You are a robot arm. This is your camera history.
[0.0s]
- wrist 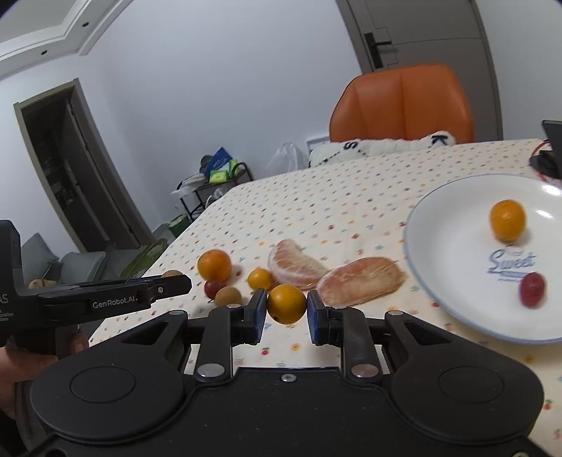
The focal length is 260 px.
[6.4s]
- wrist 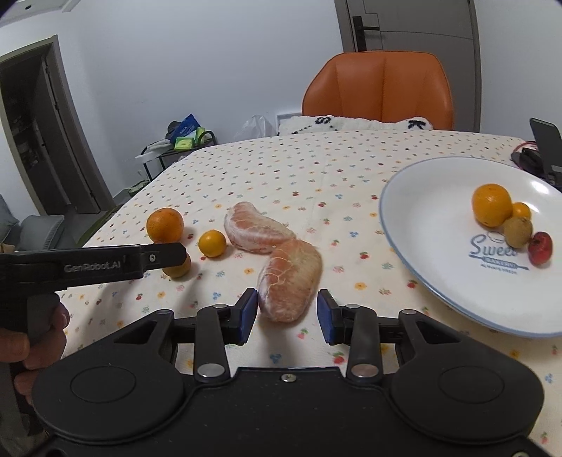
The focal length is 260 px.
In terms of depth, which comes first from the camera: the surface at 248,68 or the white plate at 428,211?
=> The white plate at 428,211
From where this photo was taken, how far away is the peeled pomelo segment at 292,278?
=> Approx. 154 mm
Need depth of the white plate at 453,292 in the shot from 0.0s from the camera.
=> Approx. 168 mm
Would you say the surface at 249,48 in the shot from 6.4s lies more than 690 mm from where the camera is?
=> Yes
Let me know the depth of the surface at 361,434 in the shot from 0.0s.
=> Approx. 37 mm
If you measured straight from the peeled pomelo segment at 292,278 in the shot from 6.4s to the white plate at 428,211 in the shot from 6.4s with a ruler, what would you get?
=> Approx. 139 mm
